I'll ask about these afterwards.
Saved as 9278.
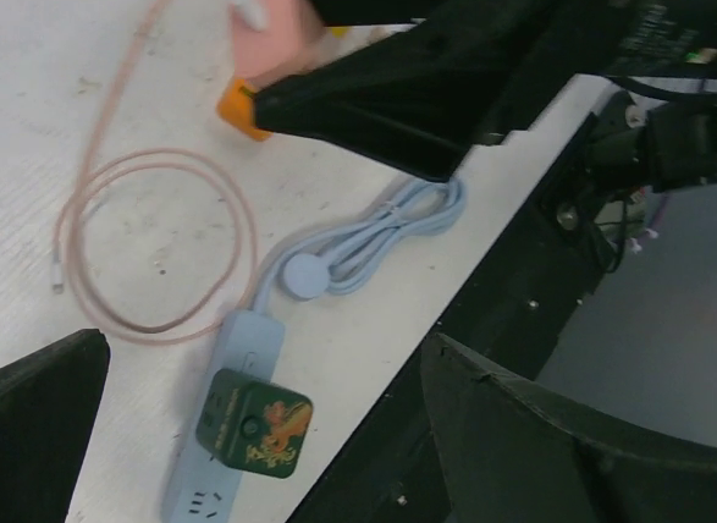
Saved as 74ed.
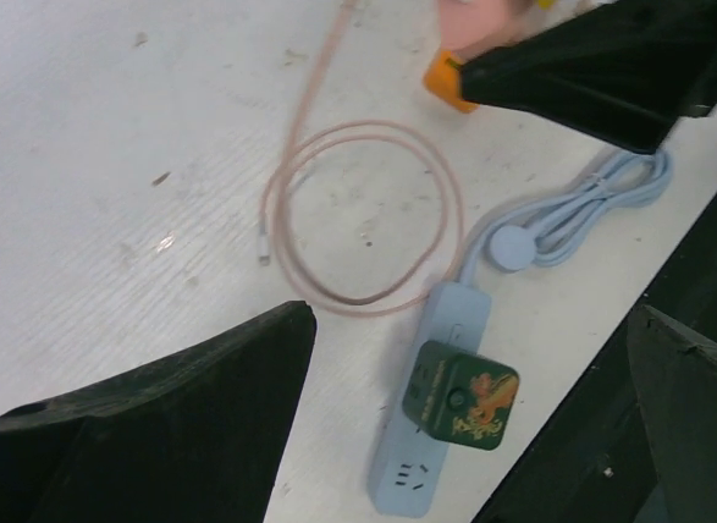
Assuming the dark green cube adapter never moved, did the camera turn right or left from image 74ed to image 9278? right
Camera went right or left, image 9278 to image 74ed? left
